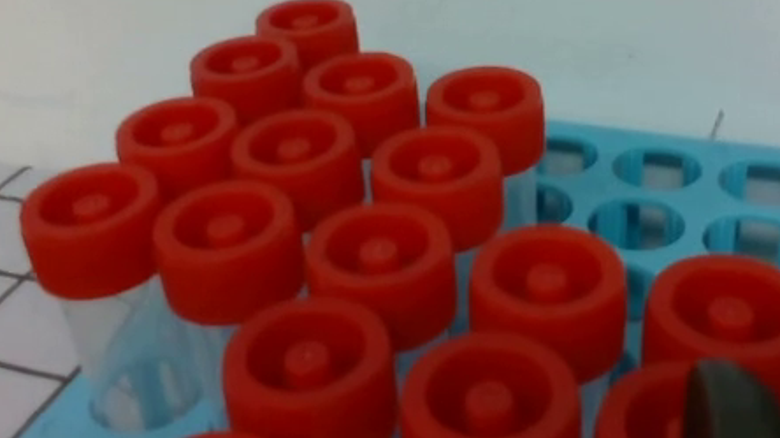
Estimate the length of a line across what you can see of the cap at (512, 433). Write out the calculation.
Physical size ≈ 2.7 cm
Edge pixels: (401, 433), (580, 433)
Size in the image = 580 - 401 = 179 px
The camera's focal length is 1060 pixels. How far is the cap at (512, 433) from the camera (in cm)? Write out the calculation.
Distance from the camera = focal length × physical size / size in the image = 1060 × 2.7 / 179 = 16.0 cm
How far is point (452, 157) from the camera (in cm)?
23.0
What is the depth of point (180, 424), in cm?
23.4
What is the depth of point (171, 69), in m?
0.386
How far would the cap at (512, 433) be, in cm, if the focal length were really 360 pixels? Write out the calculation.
Distance from the camera = focal length × physical size / size in the image = 360 × 2.7 / 179 = 5.4 cm
